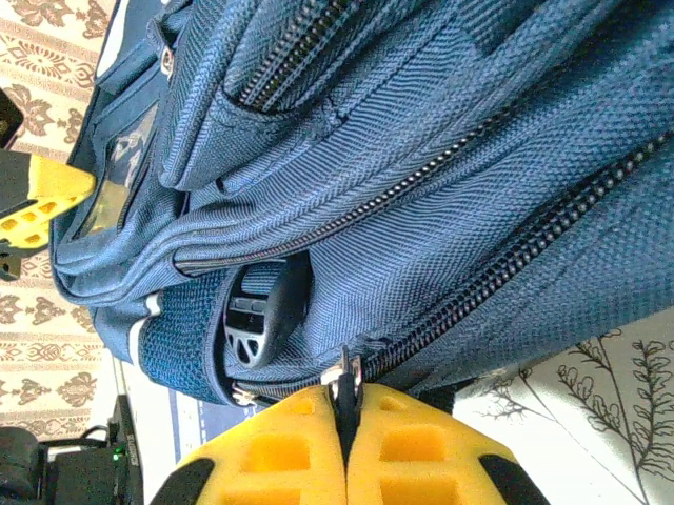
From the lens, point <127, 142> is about 27 centimetres away.
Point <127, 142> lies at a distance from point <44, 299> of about 49 centimetres.
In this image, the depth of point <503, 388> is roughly 11 centimetres.
